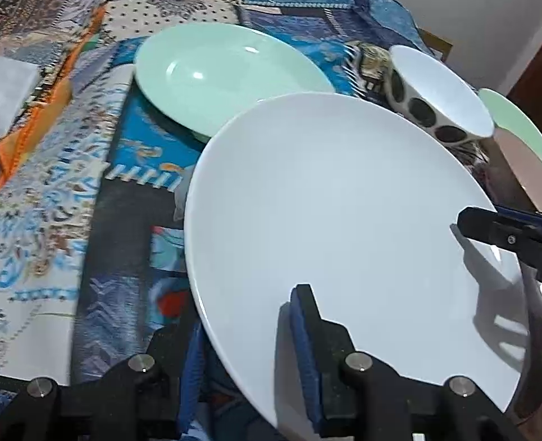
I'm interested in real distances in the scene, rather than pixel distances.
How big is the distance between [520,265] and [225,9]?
588 millimetres

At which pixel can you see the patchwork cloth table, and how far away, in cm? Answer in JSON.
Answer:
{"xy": [39, 207], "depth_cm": 18.4}

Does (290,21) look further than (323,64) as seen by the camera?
Yes

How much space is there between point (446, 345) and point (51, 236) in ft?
0.721

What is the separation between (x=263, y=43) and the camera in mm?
335

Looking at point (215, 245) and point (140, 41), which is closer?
point (215, 245)

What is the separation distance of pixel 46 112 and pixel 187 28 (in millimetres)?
179

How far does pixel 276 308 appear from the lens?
0.413 feet

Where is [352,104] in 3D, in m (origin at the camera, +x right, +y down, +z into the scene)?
(0.046, -0.065, 0.184)

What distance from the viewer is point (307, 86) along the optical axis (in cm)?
32.2

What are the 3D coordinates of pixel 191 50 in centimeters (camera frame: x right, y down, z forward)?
(-7.6, -16.4, 29.9)

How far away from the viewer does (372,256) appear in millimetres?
163

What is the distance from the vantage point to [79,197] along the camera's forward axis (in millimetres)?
184

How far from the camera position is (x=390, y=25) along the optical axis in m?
0.686

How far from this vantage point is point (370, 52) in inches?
14.23

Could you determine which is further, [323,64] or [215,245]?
[323,64]

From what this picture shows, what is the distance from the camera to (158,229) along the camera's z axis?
0.633 ft

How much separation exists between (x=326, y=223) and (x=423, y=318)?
2.70 inches
